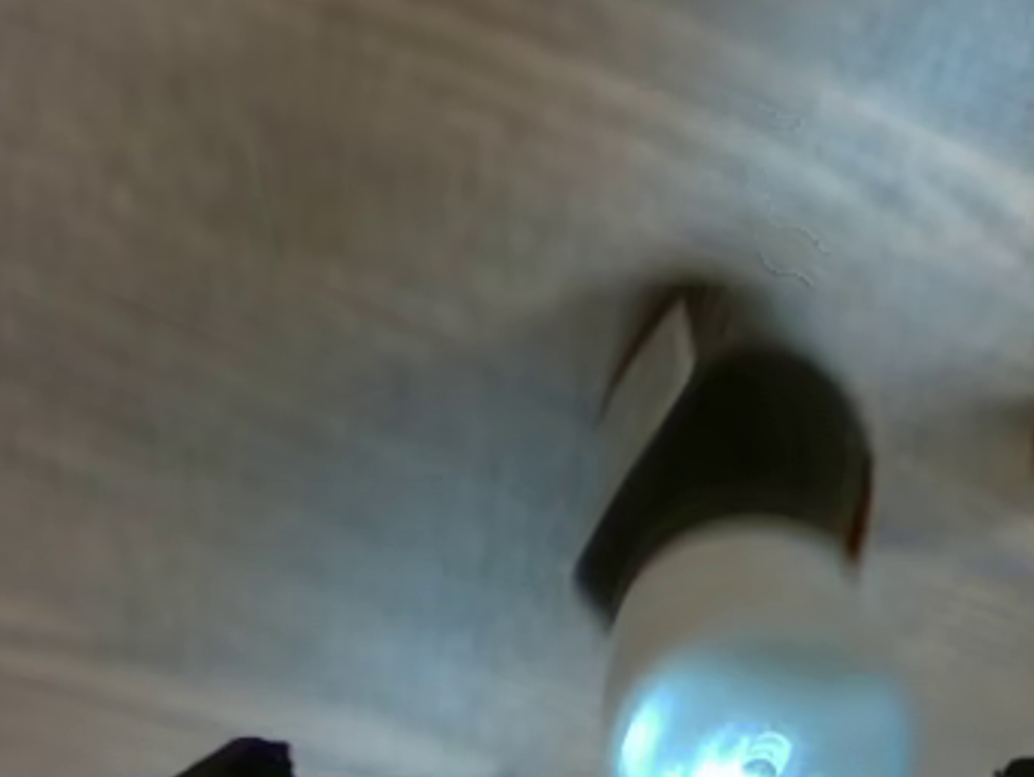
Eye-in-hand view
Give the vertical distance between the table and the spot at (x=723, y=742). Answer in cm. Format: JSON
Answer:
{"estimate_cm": 11}
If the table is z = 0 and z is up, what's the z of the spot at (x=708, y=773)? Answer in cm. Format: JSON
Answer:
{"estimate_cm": 11}
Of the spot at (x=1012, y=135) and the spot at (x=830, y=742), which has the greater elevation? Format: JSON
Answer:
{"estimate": "spot at (x=830, y=742)"}
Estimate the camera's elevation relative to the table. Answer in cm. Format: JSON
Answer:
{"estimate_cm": 19}
